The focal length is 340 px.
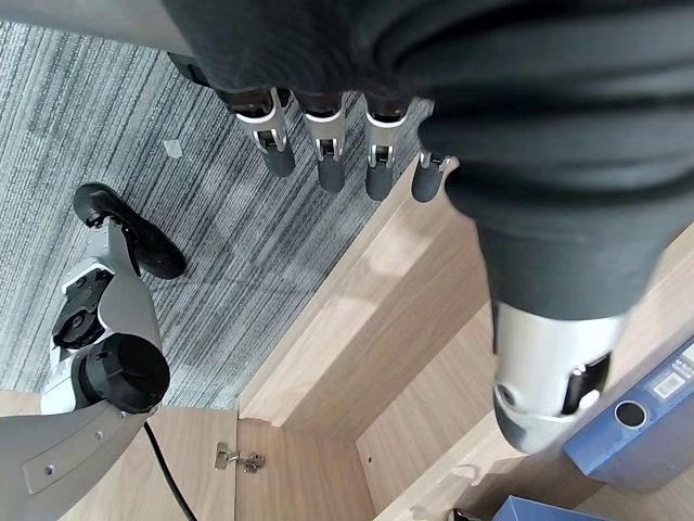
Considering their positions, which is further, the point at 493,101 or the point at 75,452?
the point at 75,452

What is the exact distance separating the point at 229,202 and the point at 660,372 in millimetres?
594

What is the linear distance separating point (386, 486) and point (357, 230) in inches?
21.45

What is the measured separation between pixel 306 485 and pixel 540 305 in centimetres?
77.8

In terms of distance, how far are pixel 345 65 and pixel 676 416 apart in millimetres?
425

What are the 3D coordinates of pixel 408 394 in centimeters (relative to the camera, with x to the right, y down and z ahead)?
(12.8, 26.3, 77.2)

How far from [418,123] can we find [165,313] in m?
0.565

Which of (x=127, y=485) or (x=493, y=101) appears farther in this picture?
(x=127, y=485)

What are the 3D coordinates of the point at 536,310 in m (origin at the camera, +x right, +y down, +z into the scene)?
(0.033, 0.006, 0.062)

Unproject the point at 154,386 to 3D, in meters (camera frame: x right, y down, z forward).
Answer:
(-0.172, 0.094, 0.298)

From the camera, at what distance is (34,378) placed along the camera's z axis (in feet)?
2.132

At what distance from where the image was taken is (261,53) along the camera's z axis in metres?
0.071

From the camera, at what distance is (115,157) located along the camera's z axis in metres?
0.499

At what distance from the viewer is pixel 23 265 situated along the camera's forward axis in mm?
544

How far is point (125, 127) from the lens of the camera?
48.3 centimetres

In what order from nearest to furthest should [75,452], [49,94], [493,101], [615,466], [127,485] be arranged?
[493,101], [75,452], [615,466], [49,94], [127,485]

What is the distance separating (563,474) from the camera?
0.384m

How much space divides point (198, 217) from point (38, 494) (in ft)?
1.422

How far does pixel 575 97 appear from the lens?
0.044m

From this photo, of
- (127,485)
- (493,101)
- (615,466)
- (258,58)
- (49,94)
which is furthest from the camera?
(127,485)

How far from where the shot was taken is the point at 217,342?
27.81 inches

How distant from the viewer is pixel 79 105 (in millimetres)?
458

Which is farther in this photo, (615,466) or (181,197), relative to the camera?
(181,197)
